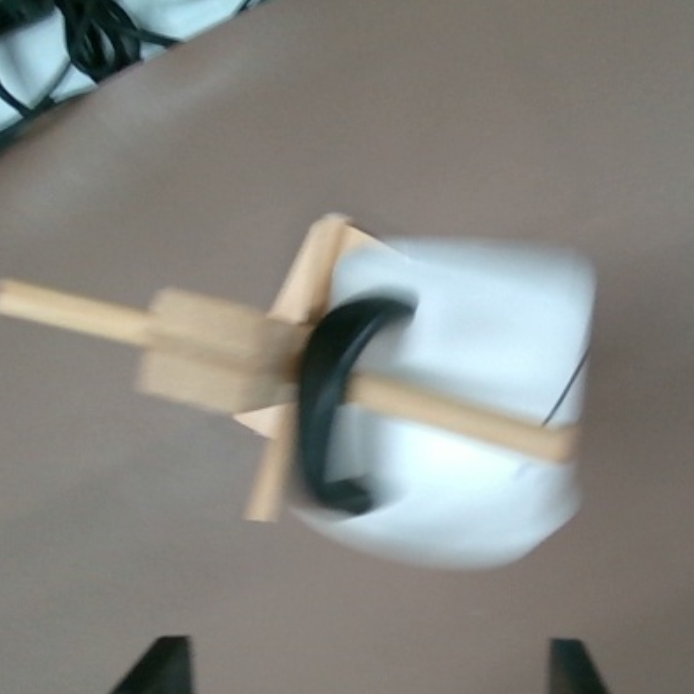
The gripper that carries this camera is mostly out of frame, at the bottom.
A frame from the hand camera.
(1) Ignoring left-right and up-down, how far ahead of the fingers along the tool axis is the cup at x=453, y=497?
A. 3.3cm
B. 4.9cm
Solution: B
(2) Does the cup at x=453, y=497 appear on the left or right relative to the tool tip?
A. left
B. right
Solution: B
